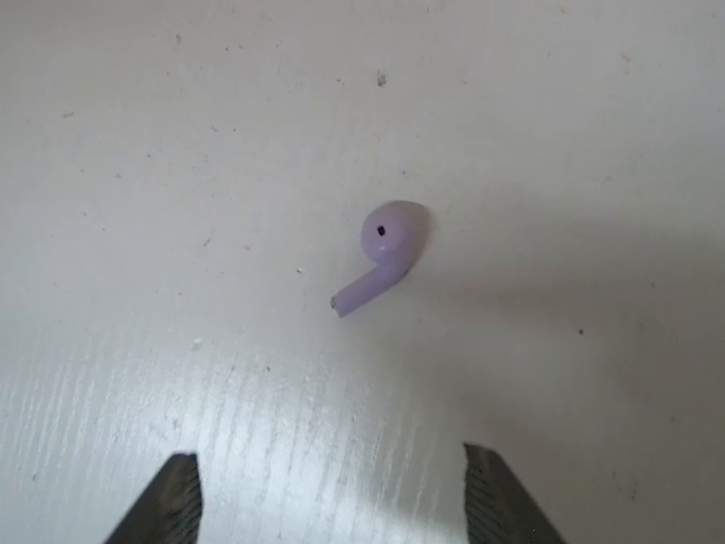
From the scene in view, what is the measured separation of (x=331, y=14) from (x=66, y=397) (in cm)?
14.6

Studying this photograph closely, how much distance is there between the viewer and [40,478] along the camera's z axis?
179 millimetres

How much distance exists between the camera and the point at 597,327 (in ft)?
0.47

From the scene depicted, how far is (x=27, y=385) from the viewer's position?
0.591 feet

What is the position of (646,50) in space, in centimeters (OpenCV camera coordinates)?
(7.6, -5.6, 14.1)

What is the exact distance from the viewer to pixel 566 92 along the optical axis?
0.14m

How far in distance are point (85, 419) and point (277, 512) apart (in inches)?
2.75

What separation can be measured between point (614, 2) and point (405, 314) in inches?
3.90

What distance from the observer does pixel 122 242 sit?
17.3cm

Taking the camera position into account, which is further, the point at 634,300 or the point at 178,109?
the point at 178,109

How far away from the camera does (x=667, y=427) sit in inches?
5.60

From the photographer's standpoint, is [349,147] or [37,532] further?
[37,532]

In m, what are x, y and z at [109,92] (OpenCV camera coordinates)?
(-0.089, -0.059, 0.174)

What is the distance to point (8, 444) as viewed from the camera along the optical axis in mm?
182

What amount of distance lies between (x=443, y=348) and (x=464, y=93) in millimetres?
68

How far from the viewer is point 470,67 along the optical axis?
0.15m

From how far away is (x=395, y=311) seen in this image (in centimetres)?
15.5

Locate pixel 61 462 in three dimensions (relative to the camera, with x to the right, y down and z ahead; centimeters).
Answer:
(-9.9, 5.7, 17.7)

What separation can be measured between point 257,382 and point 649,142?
126mm

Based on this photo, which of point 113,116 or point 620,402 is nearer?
point 620,402

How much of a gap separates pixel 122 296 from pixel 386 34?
0.12 meters
